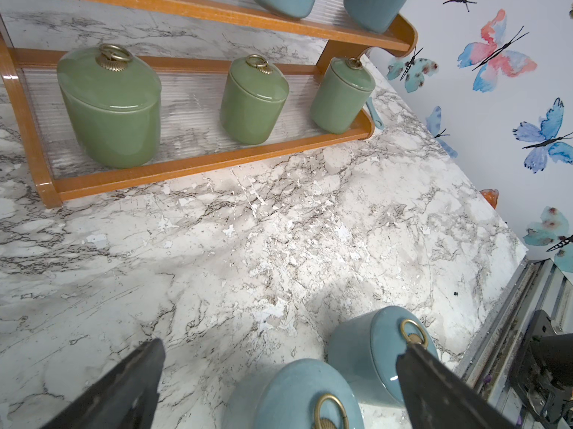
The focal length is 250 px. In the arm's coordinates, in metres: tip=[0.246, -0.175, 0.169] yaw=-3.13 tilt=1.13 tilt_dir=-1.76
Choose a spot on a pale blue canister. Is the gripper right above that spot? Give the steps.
Pale blue canister: at (288, 0)
Going straight down, the gripper lands at: (207, 378)
Error right in the picture ≈ 0.000 m
Error up in the picture ≈ 0.268 m
Picture right, in the arm's axes = (cos(yaw), sin(yaw)) = (cos(-3.13), sin(-3.13)) = (-1.000, -0.012)
Picture up, in the arm's axes = (-sin(yaw), cos(yaw)) = (0.012, -1.000)
Move = error right · picture right + error up · picture up = 0.000 · (-1.000, -0.012) + 0.268 · (0.012, -1.000) = (0.003, -0.268) m
New position = tip + move = (0.246, -0.175) + (0.003, -0.268) = (0.249, -0.443) m
Distance to move = √(0.003² + (-0.268)²) = 0.268 m
Lined up (within 0.02 m)? 0.268 ≥ 0.02, so no
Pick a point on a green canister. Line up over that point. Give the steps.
Green canister: at (110, 85)
Going straight down, the gripper lands at: (207, 378)
Error right in the picture ≈ -0.121 m
Error up in the picture ≈ 0.174 m
Picture right, in the arm's axes = (cos(yaw), sin(yaw)) = (cos(-3.13), sin(-3.13)) = (-1.000, -0.012)
Picture up, in the arm's axes = (-sin(yaw), cos(yaw)) = (0.012, -1.000)
Move = error right · picture right + error up · picture up = -0.121 · (-1.000, -0.012) + 0.174 · (0.012, -1.000) = (0.123, -0.173) m
New position = tip + move = (0.246, -0.175) + (0.123, -0.173) = (0.369, -0.348) m
Distance to move = √(0.123² + (-0.173)²) = 0.212 m
Lined up before moving (within 0.02 m)? 0.212 ≥ 0.02, so no
